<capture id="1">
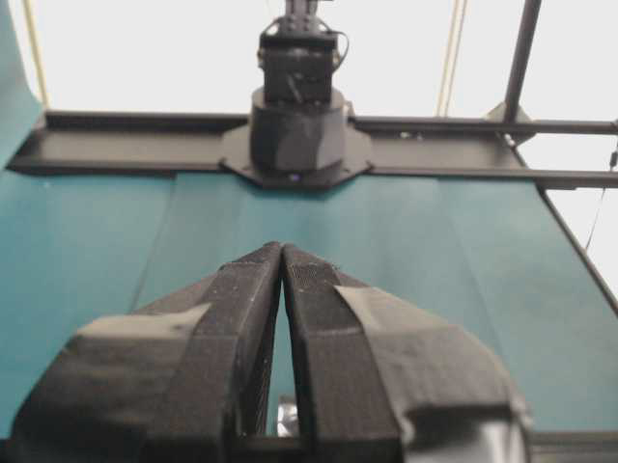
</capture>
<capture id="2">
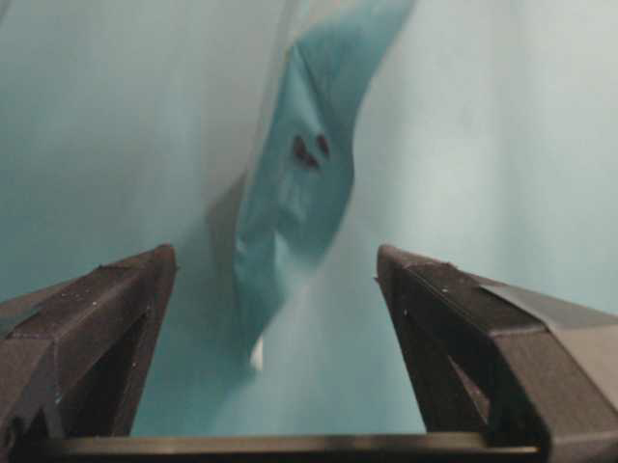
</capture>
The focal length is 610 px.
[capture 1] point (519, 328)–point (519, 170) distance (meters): 0.28
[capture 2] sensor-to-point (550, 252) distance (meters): 0.20
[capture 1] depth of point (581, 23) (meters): 1.24
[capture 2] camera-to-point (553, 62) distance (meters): 0.26
